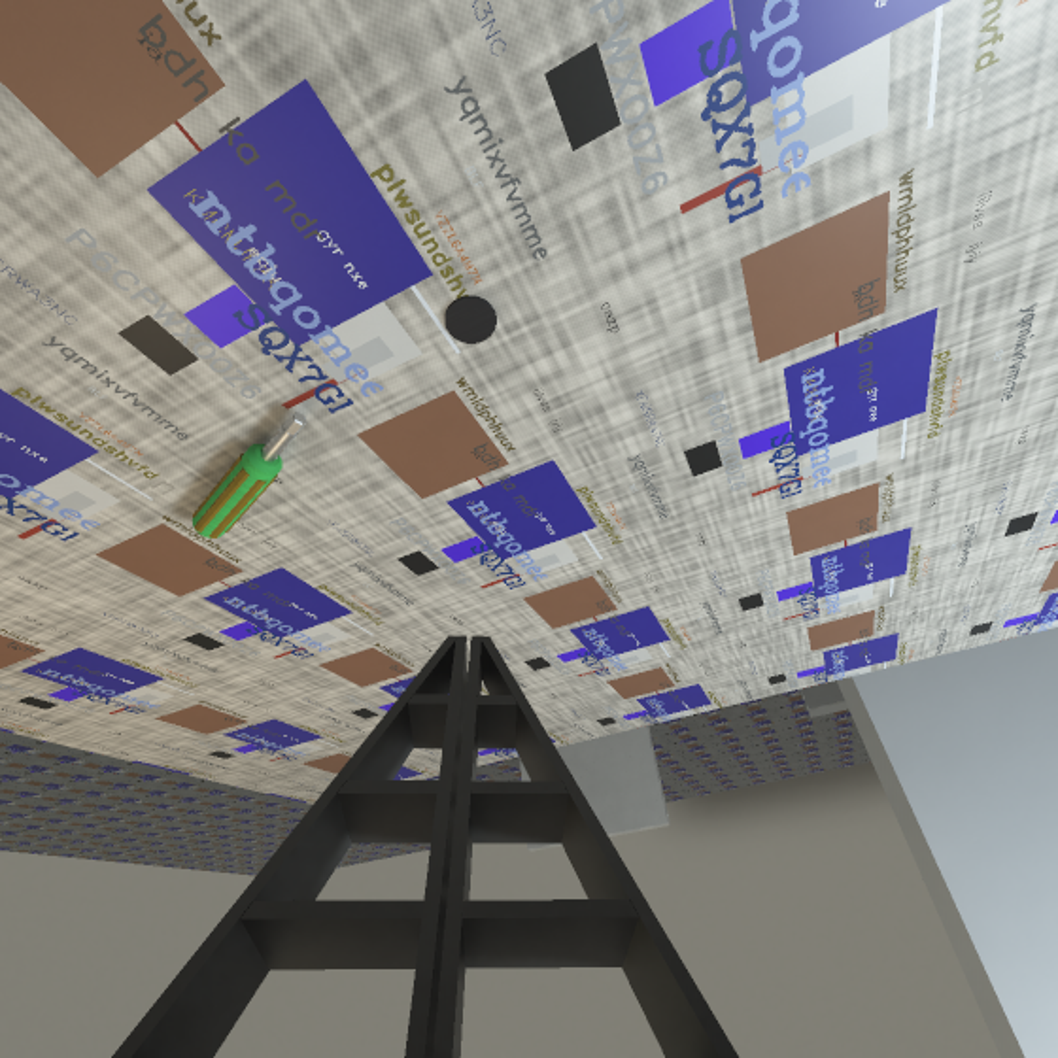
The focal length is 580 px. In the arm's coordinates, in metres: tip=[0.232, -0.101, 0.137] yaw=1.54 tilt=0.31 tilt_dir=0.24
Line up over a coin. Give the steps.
Coin: pixel (471, 320)
Where the gripper would land: (451, 144)
Offset right in the picture ≈ 0.004 m
Offset up in the picture ≈ -0.071 m
Picture right, in the arm's axes = (cos(yaw), sin(yaw)) = (cos(1.54), sin(1.54)) = (0.031, 1.000)
Picture up, in the arm's axes = (-sin(yaw), cos(yaw)) = (-1.000, 0.031)
Move = offset right · picture right + offset up · picture up = 0.004 · (0.031, 1.000) + (-0.071) · (-1.000, 0.031) = (0.071, 0.002) m
Target = tip + move = (0.232, -0.101) + (0.071, 0.002) = (0.303, -0.099) m
Length of the move = √(0.071² + 0.002²) = 0.071 m
Lined up already (within 0.02 m)? 0.071 ≥ 0.02, so no
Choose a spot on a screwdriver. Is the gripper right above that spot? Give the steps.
Screwdriver: pixel (244, 482)
Where the gripper would land: (451, 144)
Offset right in the picture ≈ -0.121 m
Offset up in the picture ≈ -0.156 m
Picture right, in the arm's axes = (cos(yaw), sin(yaw)) = (cos(1.54), sin(1.54)) = (0.031, 1.000)
Picture up, in the arm's axes = (-sin(yaw), cos(yaw)) = (-1.000, 0.031)
Move = offset right · picture right + offset up · picture up = -0.121 · (0.031, 1.000) + (-0.156) · (-1.000, 0.031) = (0.152, -0.126) m
Target = tip + move = (0.232, -0.101) + (0.152, -0.126) = (0.384, -0.227) m
Length of the move = √(0.152² + (-0.126)²) = 0.197 m
Lined up (within 0.02 m)? 0.197 ≥ 0.02, so no
